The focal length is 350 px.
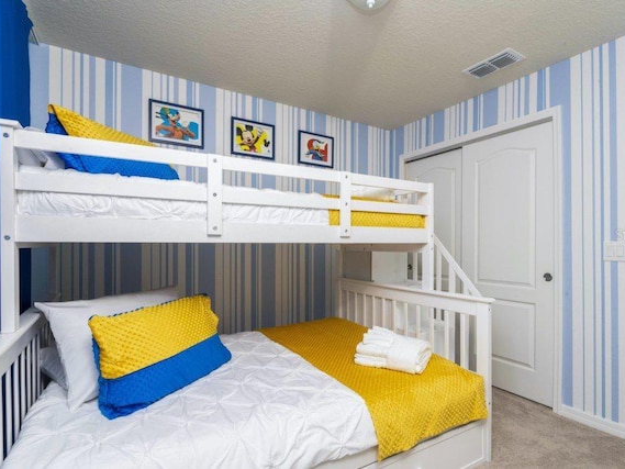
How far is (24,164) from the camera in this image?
1345 millimetres

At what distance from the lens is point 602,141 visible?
198cm

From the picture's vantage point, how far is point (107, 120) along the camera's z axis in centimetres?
241

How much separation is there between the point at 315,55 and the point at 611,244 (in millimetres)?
2102

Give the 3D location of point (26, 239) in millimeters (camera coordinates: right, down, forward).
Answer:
(-917, 18, 1162)

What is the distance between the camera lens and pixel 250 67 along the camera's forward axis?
2.40 m

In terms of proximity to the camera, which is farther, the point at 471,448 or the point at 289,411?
the point at 471,448

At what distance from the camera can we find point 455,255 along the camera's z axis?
117 inches

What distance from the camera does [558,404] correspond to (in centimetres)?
216

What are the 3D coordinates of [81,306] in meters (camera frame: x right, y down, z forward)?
(-0.88, 0.28, 1.37)

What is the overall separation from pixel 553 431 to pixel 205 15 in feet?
9.89

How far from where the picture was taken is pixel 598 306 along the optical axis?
6.51 ft

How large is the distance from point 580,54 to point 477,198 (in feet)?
3.67

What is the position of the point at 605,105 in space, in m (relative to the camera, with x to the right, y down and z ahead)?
(1.73, -0.76, 1.97)

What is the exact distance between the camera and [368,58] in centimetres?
223

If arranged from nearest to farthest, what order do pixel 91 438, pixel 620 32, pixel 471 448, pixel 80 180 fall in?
pixel 91 438, pixel 80 180, pixel 471 448, pixel 620 32

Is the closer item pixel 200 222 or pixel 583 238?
pixel 200 222

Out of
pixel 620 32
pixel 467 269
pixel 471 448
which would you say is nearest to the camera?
pixel 471 448

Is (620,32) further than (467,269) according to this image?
No

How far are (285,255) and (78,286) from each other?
57.8 inches

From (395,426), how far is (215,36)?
221 centimetres

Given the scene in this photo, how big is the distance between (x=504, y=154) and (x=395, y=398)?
208 cm

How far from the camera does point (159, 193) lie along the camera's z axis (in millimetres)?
1323
